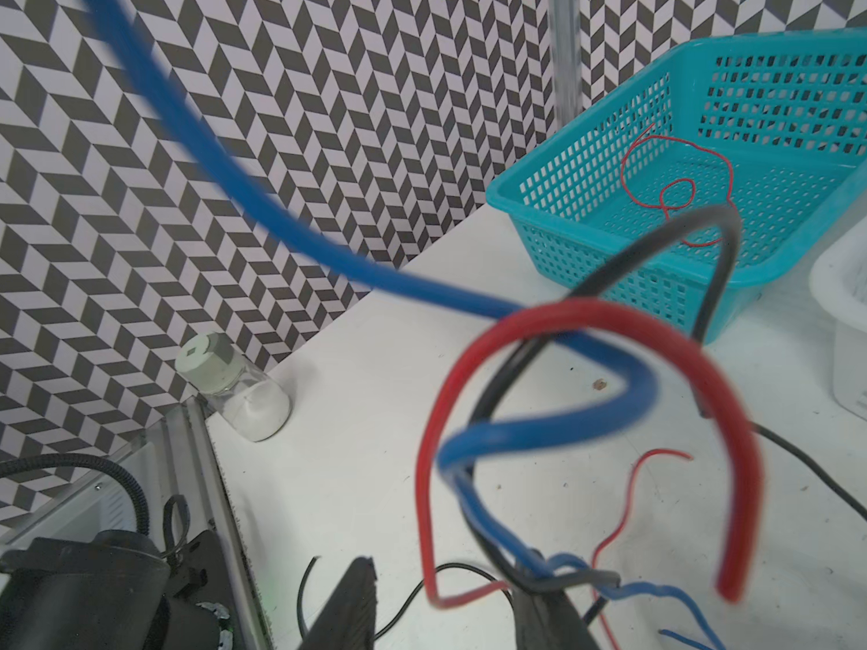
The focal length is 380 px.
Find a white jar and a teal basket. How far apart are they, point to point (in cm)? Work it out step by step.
White jar: pixel (233, 384), depth: about 40.2 cm
Teal basket: pixel (811, 107), depth: about 41.1 cm
Offset across the image: about 67.2 cm
Depth offset = 41.1 - 40.2 = 0.9 cm
Total distance = sqrt(offset across the image^2 + depth offset^2) = sqrt(67.2^2 + 0.9^2) = 67.2 cm
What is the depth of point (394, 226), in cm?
60.1
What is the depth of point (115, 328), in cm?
45.4
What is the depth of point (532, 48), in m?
0.59
